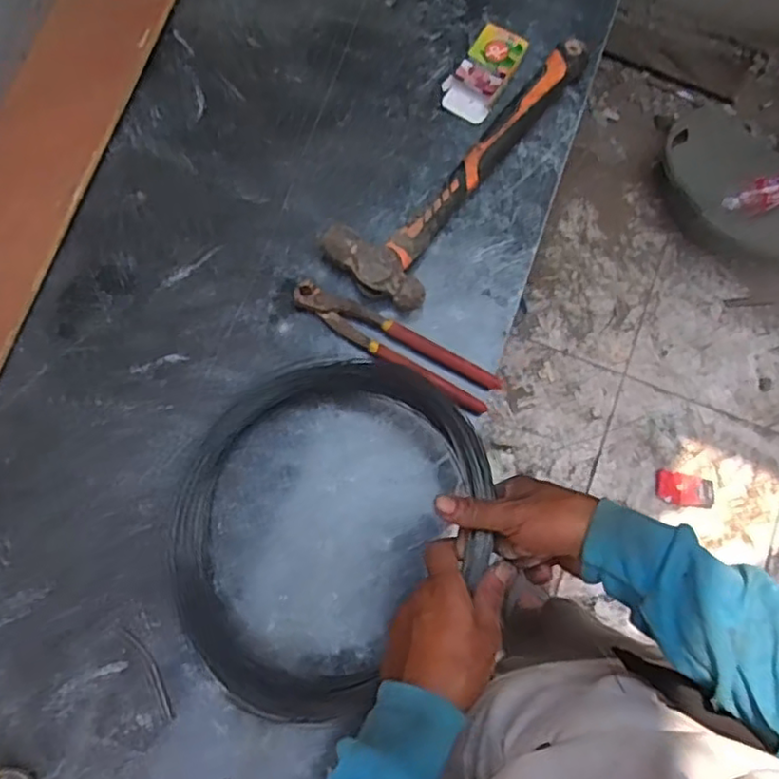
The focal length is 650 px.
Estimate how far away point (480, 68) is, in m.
0.716
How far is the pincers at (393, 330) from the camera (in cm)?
64.7
